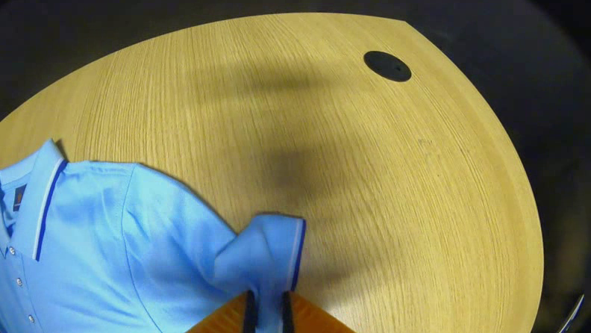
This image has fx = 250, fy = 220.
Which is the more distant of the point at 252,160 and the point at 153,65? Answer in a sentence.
Between the point at 252,160 and the point at 153,65, the one lying at greater depth is the point at 153,65.
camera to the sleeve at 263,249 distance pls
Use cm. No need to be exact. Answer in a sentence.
The sleeve at 263,249 sits 13 cm from the camera.
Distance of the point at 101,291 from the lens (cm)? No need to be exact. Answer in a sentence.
The camera depth at the point at 101,291 is 11 cm.
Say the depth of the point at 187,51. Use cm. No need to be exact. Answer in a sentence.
The point at 187,51 has a depth from the camera of 21 cm.
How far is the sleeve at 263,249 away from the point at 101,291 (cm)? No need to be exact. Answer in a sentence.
The actual distance between the sleeve at 263,249 and the point at 101,291 is close to 13 cm.
